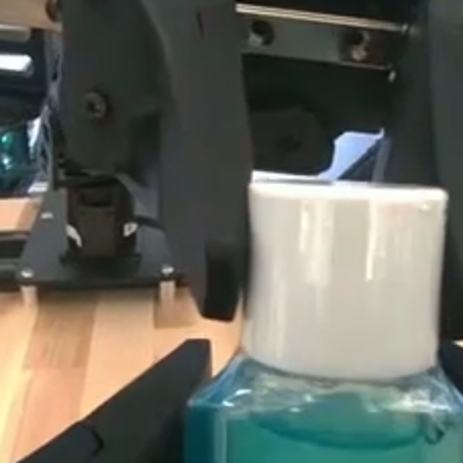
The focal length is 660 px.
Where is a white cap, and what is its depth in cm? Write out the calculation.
Position in the image: (341, 302)
Edge pixels: (337, 379), (348, 183)
Size in pixels = √((348 - 337)² + (379 - 183)²) = 196 px
Real size ≈ 2.2 cm
Depth = focal length × real size / size in pixels = 660 × 2.2 / 196 = 7.4 cm
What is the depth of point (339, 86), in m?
0.14
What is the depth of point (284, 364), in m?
0.08
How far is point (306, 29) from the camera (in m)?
0.14
